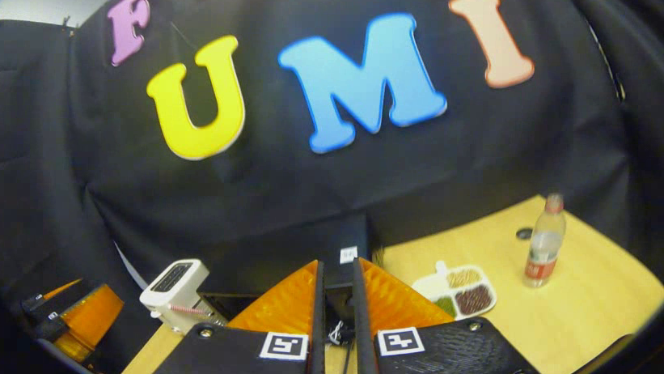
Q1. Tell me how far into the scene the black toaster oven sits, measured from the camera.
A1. The camera can't see the black toaster oven from here.

Q2. Give a pixel on the white compartment plate, and its distance along the optical axis in cm.
A2. x=457, y=293, 44.5 centimeters

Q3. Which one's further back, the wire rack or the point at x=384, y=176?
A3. There isn't a wire rack in this view.

Q4. Checking: how far is the point at x=422, y=204 from my camera right now?
A4. Its depth is about 63.0 centimeters.

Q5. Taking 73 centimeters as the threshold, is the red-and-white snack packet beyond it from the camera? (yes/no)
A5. The camera can't see the red-and-white snack packet from here.

